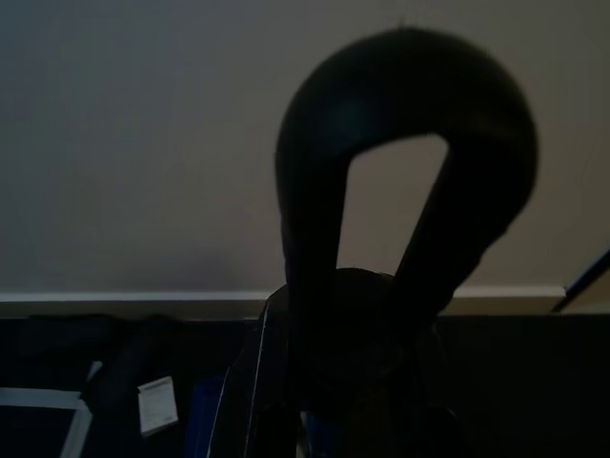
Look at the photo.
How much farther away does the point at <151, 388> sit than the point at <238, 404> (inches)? 24.4 inches
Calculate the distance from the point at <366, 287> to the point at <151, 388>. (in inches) 28.7 inches
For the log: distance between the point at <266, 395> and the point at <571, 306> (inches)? 35.3 inches
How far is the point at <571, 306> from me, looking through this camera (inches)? 30.0 inches
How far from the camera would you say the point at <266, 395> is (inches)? 2.5 inches
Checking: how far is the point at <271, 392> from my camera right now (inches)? 2.5 inches
